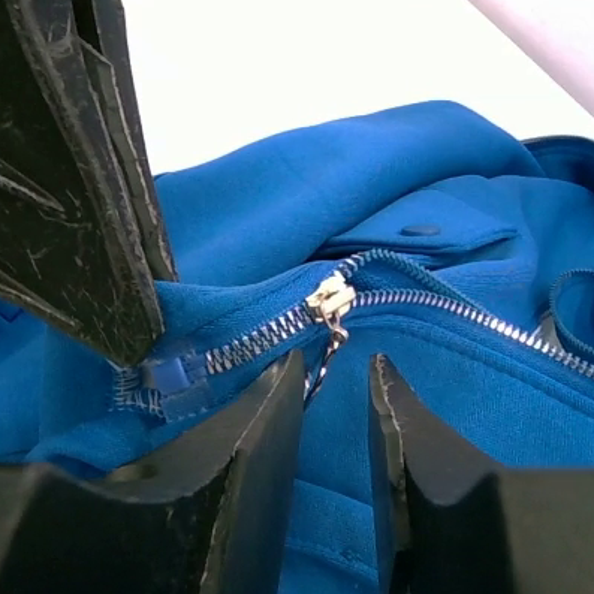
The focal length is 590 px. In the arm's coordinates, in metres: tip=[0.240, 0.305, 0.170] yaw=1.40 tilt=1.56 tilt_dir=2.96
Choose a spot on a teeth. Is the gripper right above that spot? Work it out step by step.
Teeth: at (262, 340)
Spot straight below the gripper: (225, 539)
Gap right in the picture ≈ -0.019 m, ignoring height (the point only appears right of the landing spot because of the viewpoint)
Gap up in the picture ≈ 0.004 m
Picture right, in the arm's axes = (cos(yaw), sin(yaw)) = (cos(1.40), sin(1.40)) = (0.170, 0.985)
Picture up, in the arm's axes = (-sin(yaw), cos(yaw)) = (-0.985, 0.170)
Move = gap right × picture right + gap up × picture up = -0.019 × (0.170, 0.985) + 0.004 × (-0.985, 0.170) = (-0.007, -0.018) m
New position = tip + move = (0.240, 0.305) + (-0.007, -0.018) = (0.233, 0.287) m
Length of the move = √((-0.007)² + (-0.018)²) = 0.019 m
Lined up (within 0.02 m)? 0.019 < 0.02, so yes
